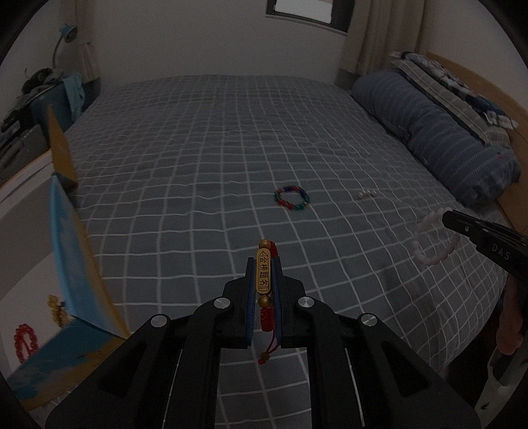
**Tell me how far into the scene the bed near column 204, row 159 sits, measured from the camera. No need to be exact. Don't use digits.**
forty-two centimetres

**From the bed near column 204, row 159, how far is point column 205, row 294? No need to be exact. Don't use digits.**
thirty centimetres

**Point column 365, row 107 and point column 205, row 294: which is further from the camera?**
point column 365, row 107

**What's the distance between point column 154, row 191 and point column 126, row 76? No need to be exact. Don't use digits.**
one hundred three centimetres

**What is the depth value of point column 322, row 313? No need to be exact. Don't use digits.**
seven centimetres

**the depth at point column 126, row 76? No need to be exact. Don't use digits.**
seventy-four centimetres

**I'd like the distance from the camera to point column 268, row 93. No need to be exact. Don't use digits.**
eighty centimetres

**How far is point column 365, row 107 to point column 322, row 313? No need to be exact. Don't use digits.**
one hundred twelve centimetres

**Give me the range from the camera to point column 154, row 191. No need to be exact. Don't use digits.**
thirty-three centimetres

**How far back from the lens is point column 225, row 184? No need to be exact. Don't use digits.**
thirty-six centimetres

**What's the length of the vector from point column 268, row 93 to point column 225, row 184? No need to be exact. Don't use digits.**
sixty-seven centimetres

